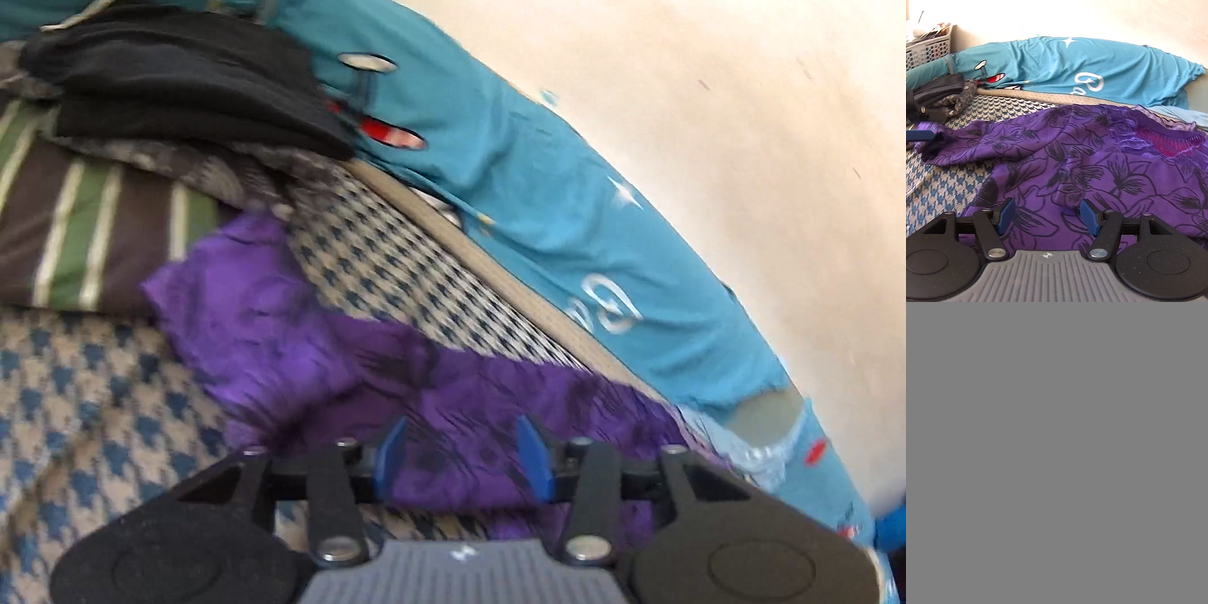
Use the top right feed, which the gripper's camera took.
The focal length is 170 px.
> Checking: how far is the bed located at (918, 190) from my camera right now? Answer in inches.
It's about 8.1 in away.
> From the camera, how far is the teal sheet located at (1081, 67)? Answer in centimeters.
It's 40.1 cm away.
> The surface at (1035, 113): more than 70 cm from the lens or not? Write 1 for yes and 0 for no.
0
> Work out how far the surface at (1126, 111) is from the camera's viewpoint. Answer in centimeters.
It's roughly 31.3 cm from the lens.
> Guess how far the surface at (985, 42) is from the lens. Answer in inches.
22.7 in, roughly.
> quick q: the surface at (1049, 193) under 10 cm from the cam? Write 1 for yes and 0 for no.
0
